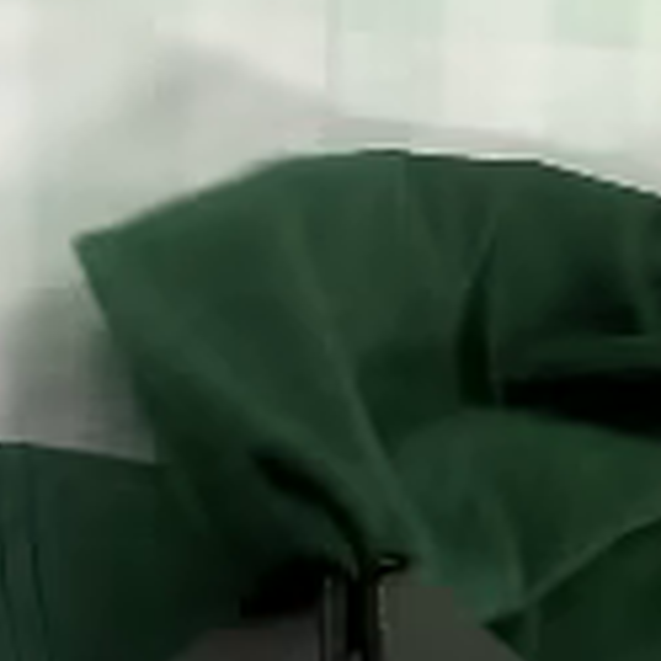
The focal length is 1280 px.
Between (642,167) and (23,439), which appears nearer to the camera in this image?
(23,439)

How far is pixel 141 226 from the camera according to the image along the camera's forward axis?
0.289 m

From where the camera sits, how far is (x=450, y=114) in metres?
0.351

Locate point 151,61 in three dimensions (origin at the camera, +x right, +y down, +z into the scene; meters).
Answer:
(-0.041, -0.061, 0.297)

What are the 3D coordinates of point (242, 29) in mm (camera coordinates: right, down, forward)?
(-21, -72, 310)

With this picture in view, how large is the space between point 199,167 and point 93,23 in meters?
0.041

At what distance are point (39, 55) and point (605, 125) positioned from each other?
0.179 meters

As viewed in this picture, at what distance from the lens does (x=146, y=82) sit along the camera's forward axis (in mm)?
297

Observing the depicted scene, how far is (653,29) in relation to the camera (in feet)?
1.289

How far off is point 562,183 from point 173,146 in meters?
0.117

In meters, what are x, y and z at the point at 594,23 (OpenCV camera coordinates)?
(0.077, -0.090, 0.378)

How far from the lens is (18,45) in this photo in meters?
0.279

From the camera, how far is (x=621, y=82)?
38.8cm

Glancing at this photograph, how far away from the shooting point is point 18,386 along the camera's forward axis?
288 millimetres

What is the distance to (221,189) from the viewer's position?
11.99 inches

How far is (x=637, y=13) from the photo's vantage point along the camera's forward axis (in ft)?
1.274

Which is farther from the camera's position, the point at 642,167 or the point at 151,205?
the point at 642,167

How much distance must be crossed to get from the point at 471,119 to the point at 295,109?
0.192ft

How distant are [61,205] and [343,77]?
0.083 meters

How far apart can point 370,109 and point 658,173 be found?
116 millimetres

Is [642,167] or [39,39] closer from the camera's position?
[39,39]
